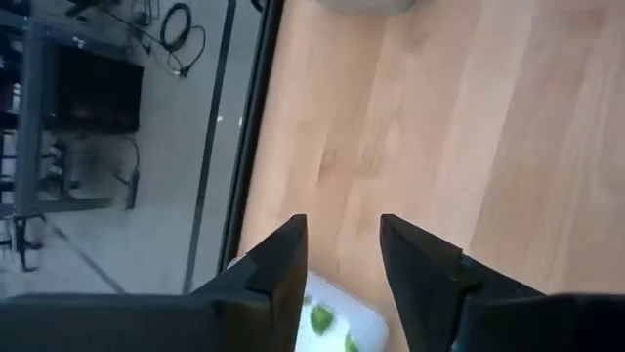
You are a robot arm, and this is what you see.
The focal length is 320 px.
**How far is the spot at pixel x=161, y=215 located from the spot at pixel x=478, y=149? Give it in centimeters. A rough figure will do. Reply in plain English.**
The distance separating the spot at pixel x=161, y=215 and the spot at pixel x=478, y=149 is roughly 200 centimeters.

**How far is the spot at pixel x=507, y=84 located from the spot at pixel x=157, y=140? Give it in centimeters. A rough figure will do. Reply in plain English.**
The distance separating the spot at pixel x=507, y=84 and the spot at pixel x=157, y=140 is roughly 206 centimeters.

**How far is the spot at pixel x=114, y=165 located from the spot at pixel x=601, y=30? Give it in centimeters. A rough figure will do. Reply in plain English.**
The distance separating the spot at pixel x=114, y=165 and the spot at pixel x=601, y=30 is roughly 261 centimeters.

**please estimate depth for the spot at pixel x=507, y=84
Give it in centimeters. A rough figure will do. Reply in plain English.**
In camera coordinates, the spot at pixel x=507, y=84 has a depth of 29 centimeters.

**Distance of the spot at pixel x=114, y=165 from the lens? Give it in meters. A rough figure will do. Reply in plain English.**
The estimated depth of the spot at pixel x=114, y=165 from the camera is 2.26 meters.

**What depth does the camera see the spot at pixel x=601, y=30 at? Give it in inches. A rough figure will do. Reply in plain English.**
The spot at pixel x=601, y=30 lies at roughly 10 inches from the camera.

